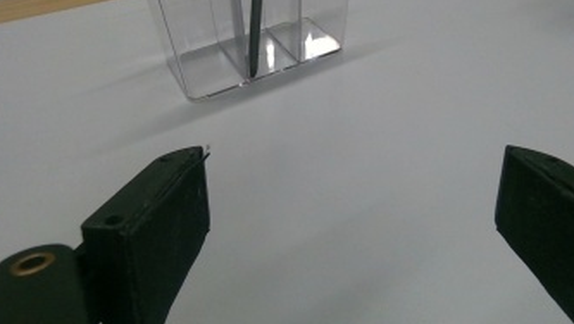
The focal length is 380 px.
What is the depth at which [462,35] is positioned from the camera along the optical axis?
11.97 inches

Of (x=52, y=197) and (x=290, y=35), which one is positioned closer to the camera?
(x=52, y=197)

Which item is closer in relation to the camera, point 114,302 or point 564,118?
point 114,302

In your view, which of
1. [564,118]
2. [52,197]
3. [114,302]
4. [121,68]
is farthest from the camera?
[121,68]

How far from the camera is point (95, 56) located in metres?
0.293

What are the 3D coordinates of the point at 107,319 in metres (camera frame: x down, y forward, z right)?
(0.028, 0.071, -0.032)

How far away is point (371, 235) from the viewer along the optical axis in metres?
0.190

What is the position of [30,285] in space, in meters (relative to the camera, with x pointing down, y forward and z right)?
(0.019, 0.060, -0.039)

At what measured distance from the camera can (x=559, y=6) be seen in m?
0.334

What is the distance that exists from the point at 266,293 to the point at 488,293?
10.3 centimetres

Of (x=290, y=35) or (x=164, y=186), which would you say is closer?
(x=164, y=186)

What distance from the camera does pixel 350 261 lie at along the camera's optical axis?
0.182 meters

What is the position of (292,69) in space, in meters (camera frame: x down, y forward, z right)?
(-0.069, 0.278, 0.004)

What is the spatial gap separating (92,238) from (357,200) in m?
0.156

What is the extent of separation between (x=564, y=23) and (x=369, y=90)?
215mm

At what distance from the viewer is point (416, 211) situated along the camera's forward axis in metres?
0.198

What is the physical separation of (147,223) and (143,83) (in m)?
0.224

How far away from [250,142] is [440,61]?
0.539 feet

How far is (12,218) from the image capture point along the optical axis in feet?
0.669

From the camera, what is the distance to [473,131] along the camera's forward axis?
0.234m

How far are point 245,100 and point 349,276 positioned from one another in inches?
5.41

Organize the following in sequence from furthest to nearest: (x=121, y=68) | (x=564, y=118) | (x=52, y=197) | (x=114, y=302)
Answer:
(x=121, y=68) → (x=564, y=118) → (x=52, y=197) → (x=114, y=302)

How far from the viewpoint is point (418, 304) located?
16.8cm
